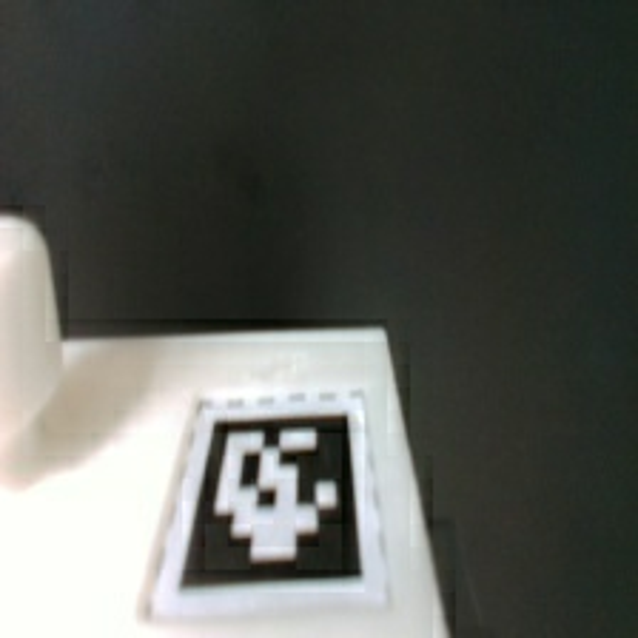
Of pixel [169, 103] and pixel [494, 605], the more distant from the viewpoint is pixel [494, 605].
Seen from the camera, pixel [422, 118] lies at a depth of 13.2 centimeters.
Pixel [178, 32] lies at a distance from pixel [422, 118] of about 7.0 centimeters.
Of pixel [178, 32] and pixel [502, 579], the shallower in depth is pixel [178, 32].
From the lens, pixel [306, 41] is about 12.5 centimeters away.
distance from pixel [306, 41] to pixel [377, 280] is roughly 4.6 centimeters
